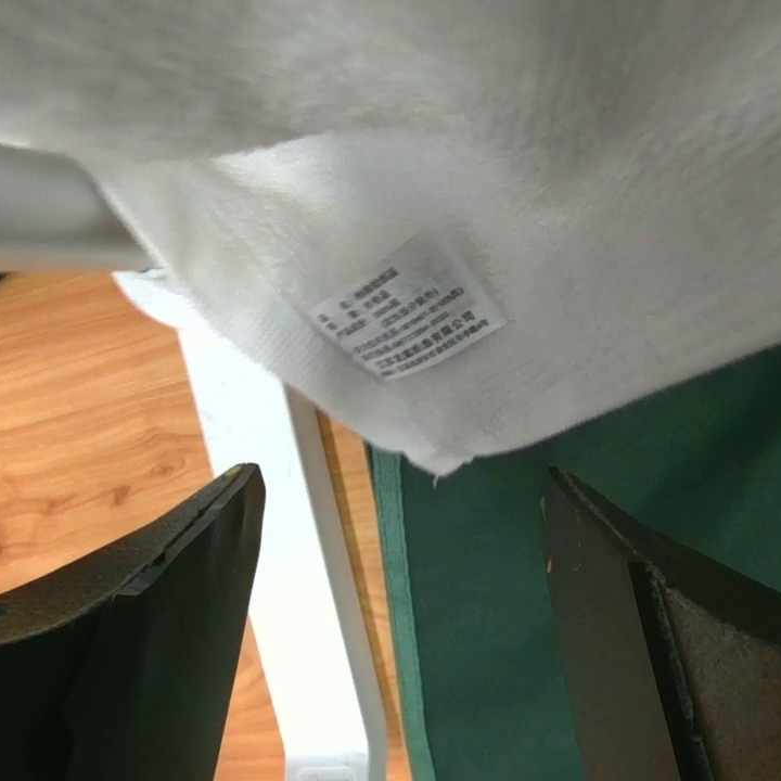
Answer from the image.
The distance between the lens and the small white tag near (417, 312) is 6.1 inches.
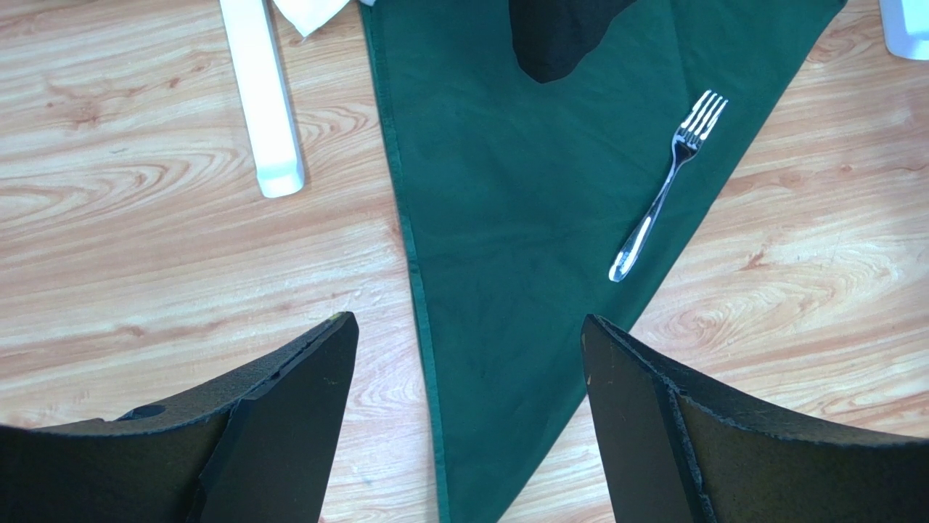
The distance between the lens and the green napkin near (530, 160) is 14.6 inches.
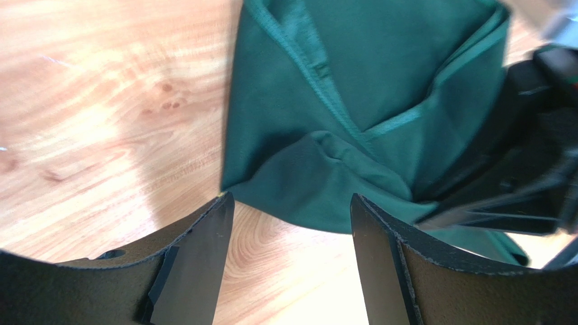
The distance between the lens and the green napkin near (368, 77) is 8.7 inches.
